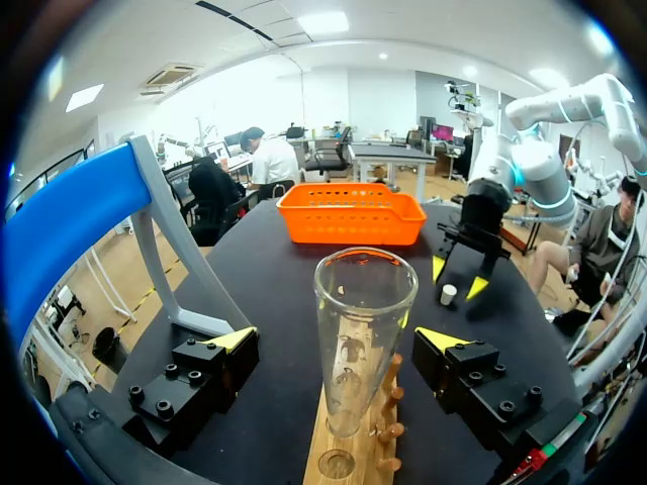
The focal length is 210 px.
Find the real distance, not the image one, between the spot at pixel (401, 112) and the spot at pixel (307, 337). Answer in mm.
5299 mm.
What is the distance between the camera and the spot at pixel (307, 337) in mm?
263 mm.
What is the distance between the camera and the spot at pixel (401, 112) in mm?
4029 mm.
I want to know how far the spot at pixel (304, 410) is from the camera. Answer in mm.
181 mm.
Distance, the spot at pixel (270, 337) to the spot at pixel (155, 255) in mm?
189 mm.
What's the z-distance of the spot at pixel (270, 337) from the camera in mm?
263 mm.
